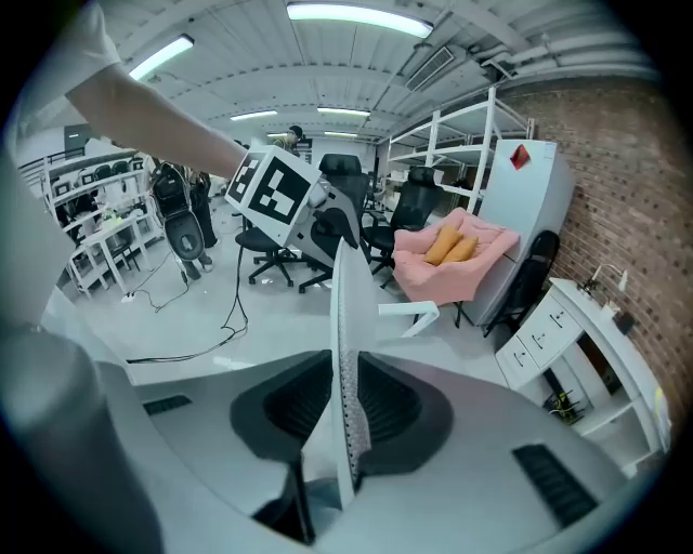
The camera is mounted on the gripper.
<question>How much distance separates the camera from the spot at pixel (299, 188)? Report lengths in m. Digits only.</question>
<answer>0.16</answer>
<question>What's the camera's distance to the spot at pixel (373, 258)? Report lengths in m. Digits only.</question>
<answer>1.84</answer>
<question>Depth of the spot at pixel (434, 132) from the viewer? Report lengths in m. Digits only.</question>
<answer>1.56</answer>
<question>how far is the spot at pixel (373, 258) from the spot at pixel (299, 188) in real life
Report lengths in m. Digits only.</question>
<answer>1.72</answer>
<question>Depth to the spot at pixel (457, 241), please. Report lengths in m. Digits only.</question>
<answer>1.13</answer>
<question>Find the depth of the spot at pixel (476, 308). Report lengths in m. Digits only.</question>
<answer>1.15</answer>
<question>Checking: how far is the spot at pixel (252, 290) from my camera right now? Report lengths in m. Digits only.</question>
<answer>1.37</answer>
